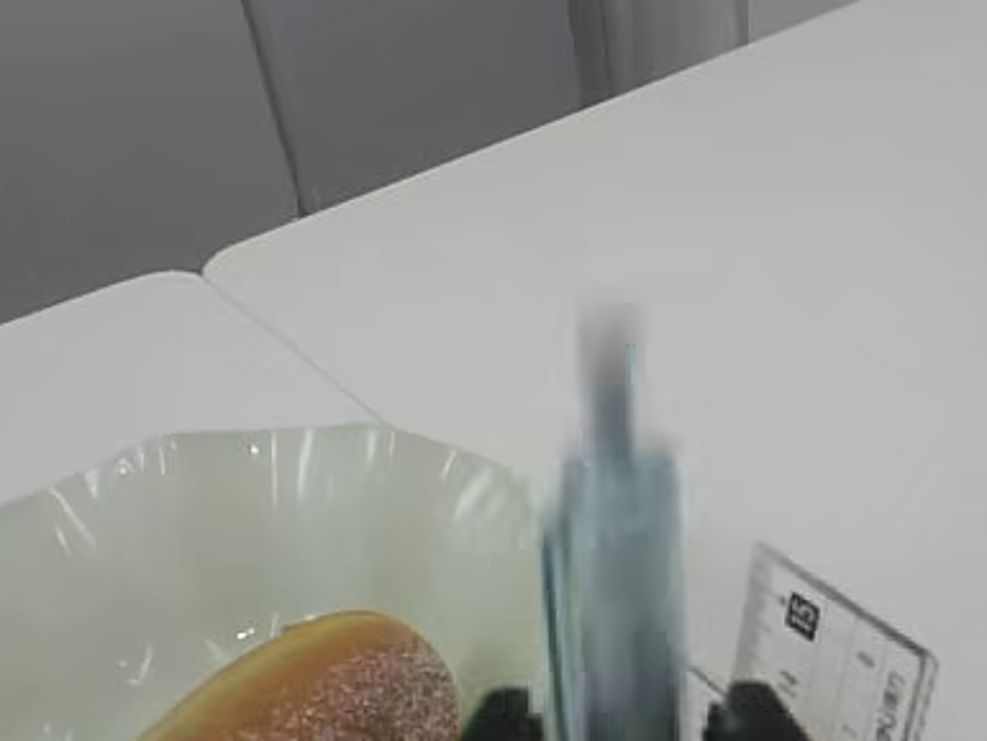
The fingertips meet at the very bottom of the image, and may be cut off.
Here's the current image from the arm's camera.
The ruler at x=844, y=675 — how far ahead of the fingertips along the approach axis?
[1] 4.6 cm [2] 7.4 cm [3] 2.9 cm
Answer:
3
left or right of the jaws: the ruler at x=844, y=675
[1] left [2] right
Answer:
2
